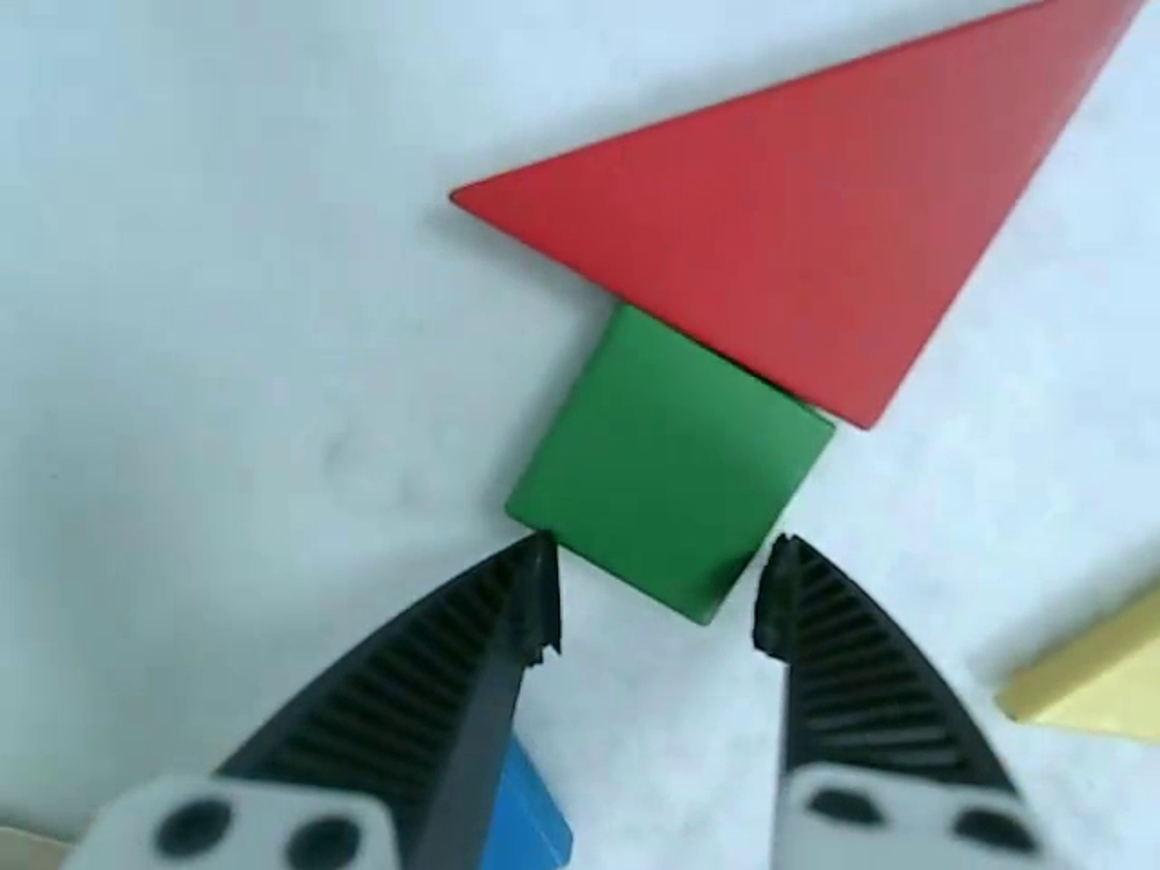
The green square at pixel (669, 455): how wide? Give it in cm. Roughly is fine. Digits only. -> 4
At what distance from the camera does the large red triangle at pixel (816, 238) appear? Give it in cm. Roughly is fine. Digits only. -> 12
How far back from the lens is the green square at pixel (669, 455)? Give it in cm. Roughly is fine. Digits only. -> 13
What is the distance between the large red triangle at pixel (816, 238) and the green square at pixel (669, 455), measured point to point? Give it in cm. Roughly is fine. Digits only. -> 4
